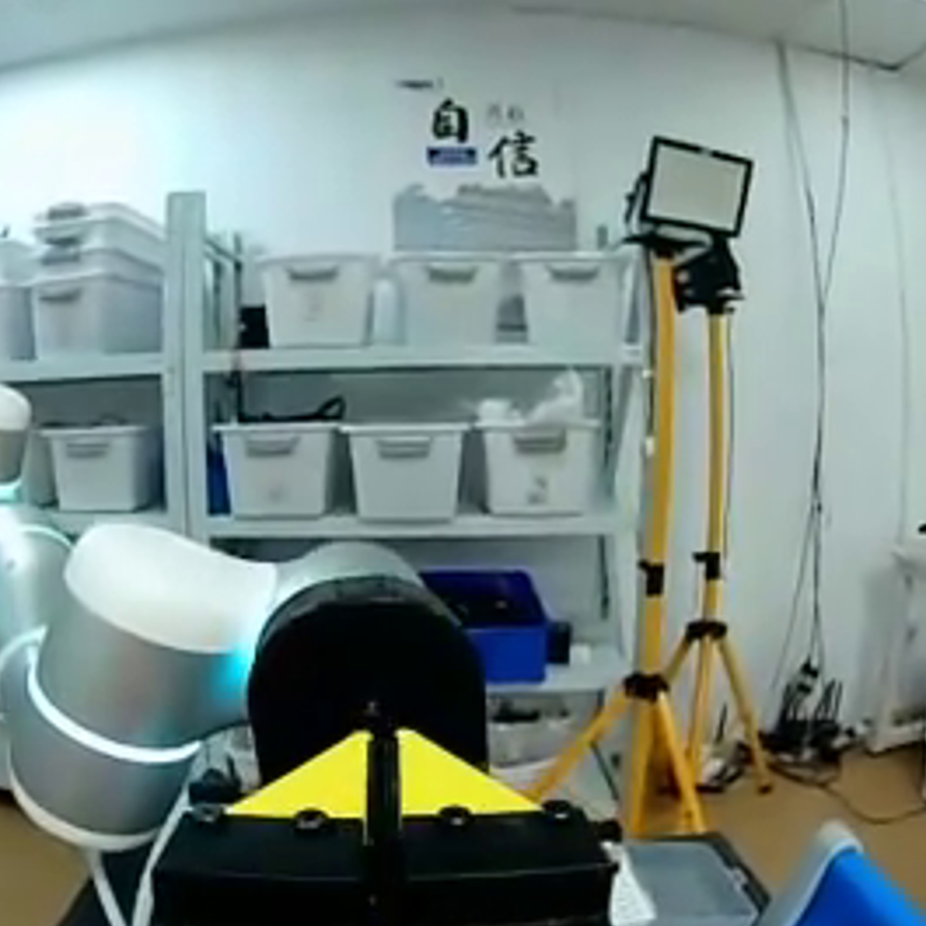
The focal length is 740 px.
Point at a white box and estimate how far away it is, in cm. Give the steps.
Pixel: (400, 463)
Edges: (354, 471), (459, 471)
Span in the image = 459 - 354 = 105 px
Real span ≈ 24.6 cm
Distance from the camera = focal length * real span / span in the image = 740 * 24.6 / 105 = 173.4 cm
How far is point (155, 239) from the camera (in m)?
2.02
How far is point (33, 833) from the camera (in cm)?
184.2
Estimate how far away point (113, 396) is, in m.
2.27
